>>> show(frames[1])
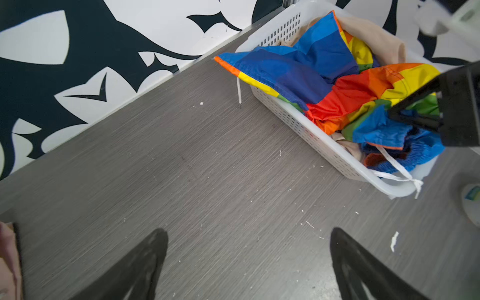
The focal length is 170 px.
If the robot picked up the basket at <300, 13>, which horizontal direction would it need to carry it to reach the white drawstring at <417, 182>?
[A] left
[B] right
[B] right
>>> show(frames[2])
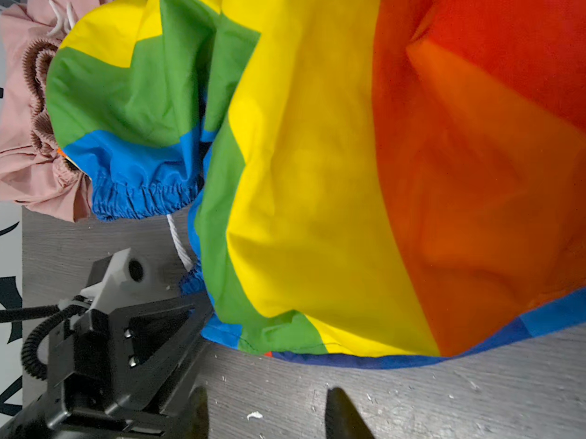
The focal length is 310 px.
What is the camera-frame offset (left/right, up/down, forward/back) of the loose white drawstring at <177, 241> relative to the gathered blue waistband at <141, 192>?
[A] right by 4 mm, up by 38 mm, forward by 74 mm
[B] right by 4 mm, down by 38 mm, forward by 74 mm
[B] right by 4 mm, down by 38 mm, forward by 74 mm
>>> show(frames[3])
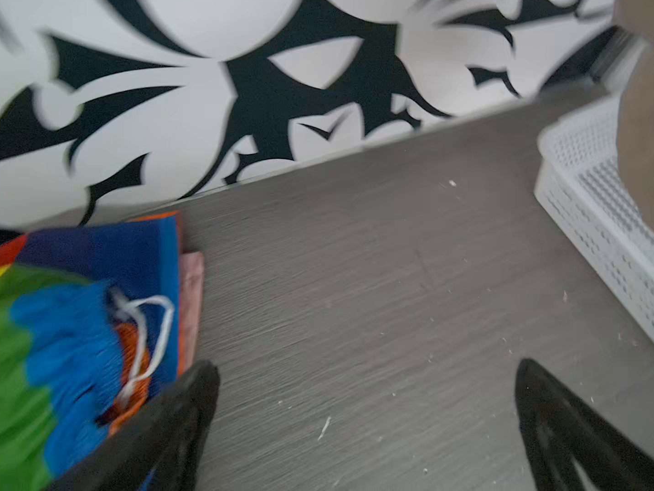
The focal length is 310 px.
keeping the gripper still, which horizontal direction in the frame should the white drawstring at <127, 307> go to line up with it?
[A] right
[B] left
[A] right
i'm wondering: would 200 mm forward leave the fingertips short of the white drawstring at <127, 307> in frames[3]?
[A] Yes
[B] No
[B] No
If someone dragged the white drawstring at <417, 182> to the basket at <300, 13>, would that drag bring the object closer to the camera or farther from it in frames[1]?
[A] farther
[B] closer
[A] farther
